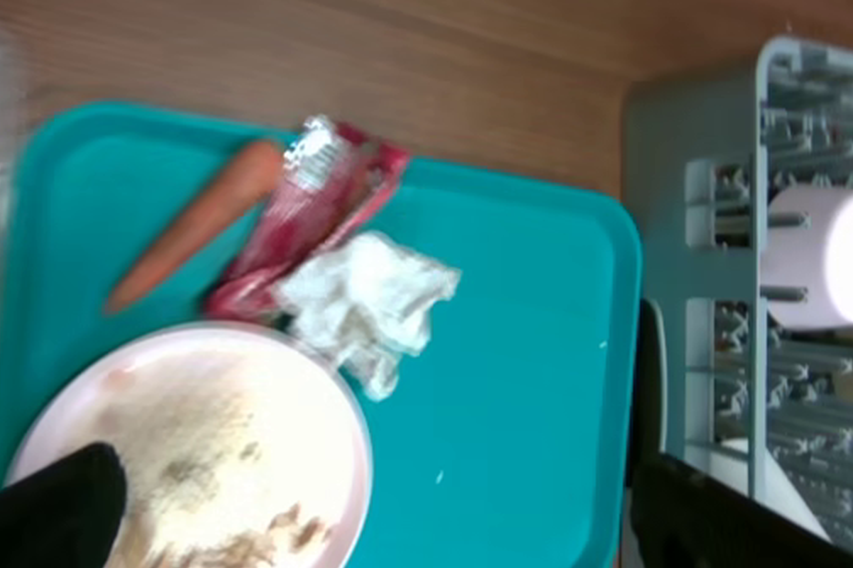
In the camera's frame, moving the white plate at (188,338) to where the white tissue at (363,293) is takes 9.1cm to the right, 2.4cm up and 1.4cm forward.
The white tissue at (363,293) is offset from the large teal tray at (498,428), in the camera's directions, by 9.3cm to the left, 9.8cm up and 8.7cm back.
